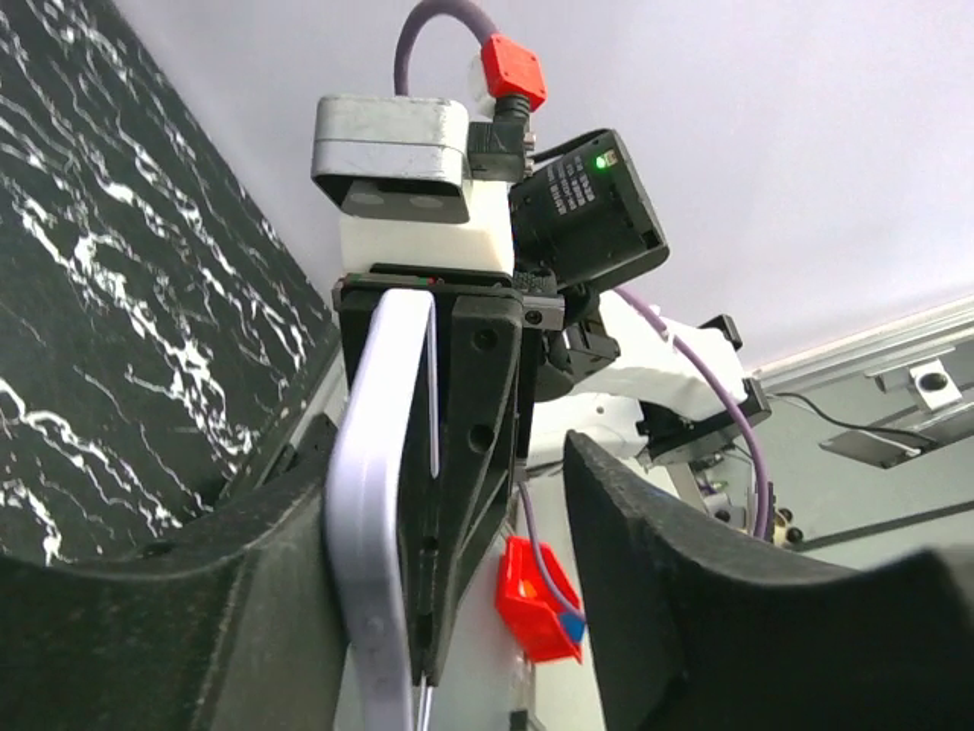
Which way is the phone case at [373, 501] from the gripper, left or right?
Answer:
left
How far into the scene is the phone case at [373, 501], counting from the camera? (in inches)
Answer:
4.1
